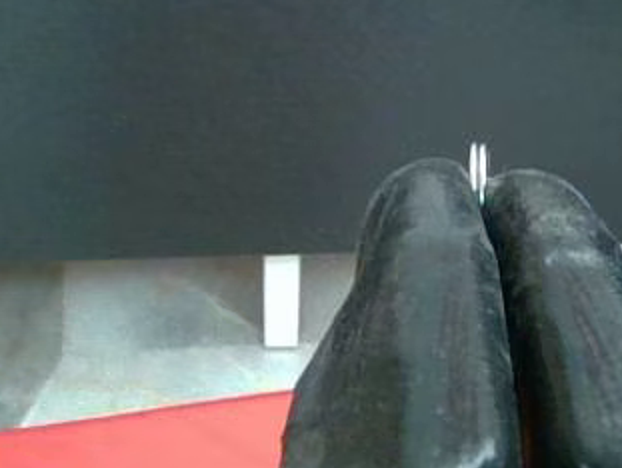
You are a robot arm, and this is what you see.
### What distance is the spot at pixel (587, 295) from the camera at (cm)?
That's 6.4 centimeters.

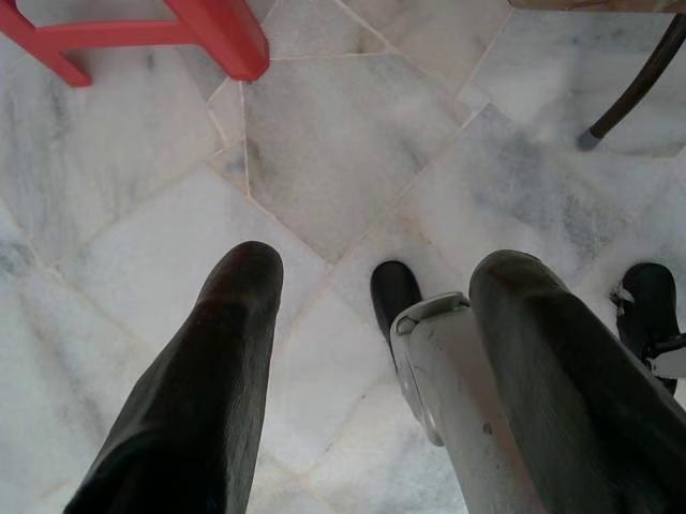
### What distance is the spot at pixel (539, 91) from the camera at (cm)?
That's 64.2 centimeters.

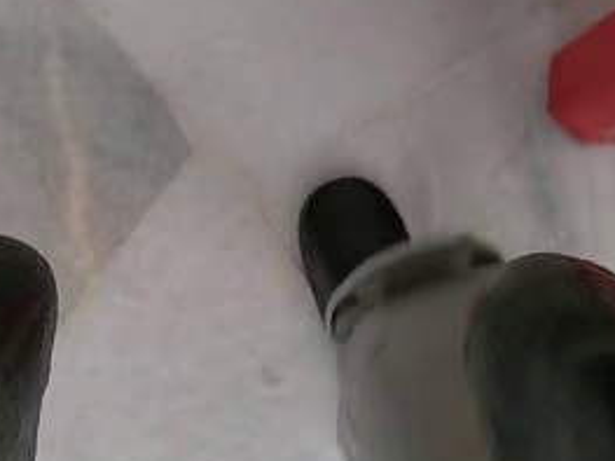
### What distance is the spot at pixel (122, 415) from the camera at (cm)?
That's 63.2 centimeters.

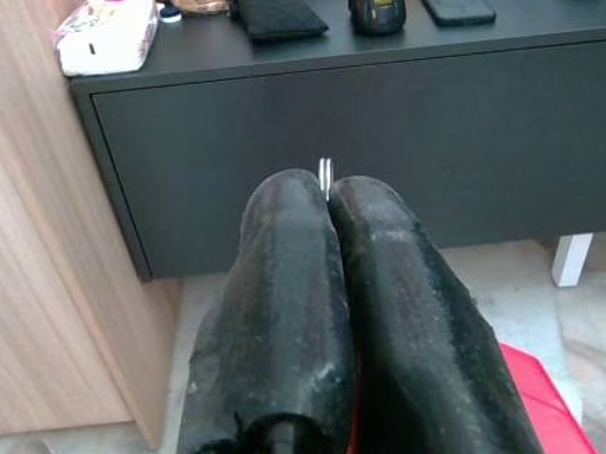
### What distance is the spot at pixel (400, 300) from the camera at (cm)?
That's 6.3 centimeters.

